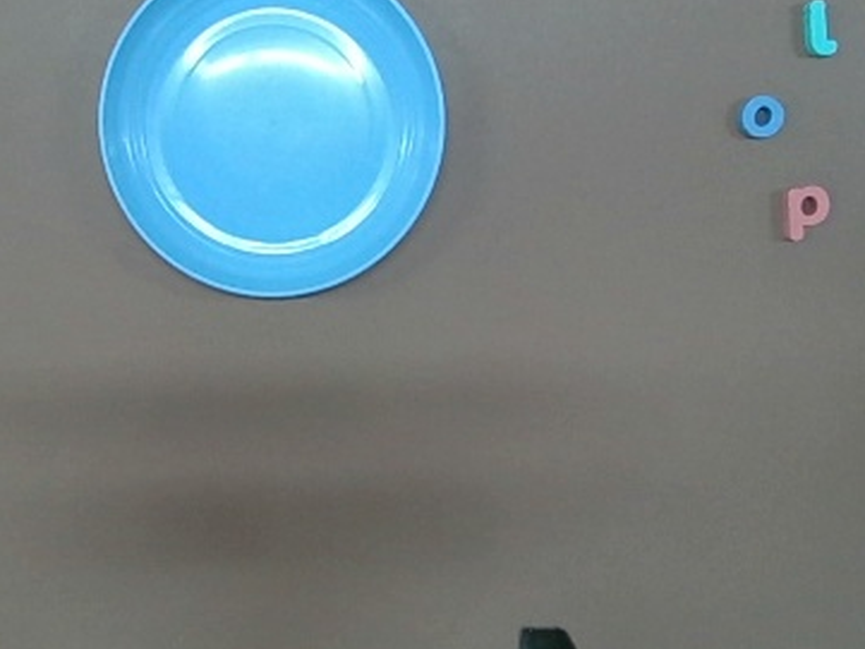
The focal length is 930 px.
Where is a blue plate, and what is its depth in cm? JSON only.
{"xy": [269, 118], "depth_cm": 54.6}
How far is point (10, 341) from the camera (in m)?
0.570
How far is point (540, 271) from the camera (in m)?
0.566
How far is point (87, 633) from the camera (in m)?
0.599
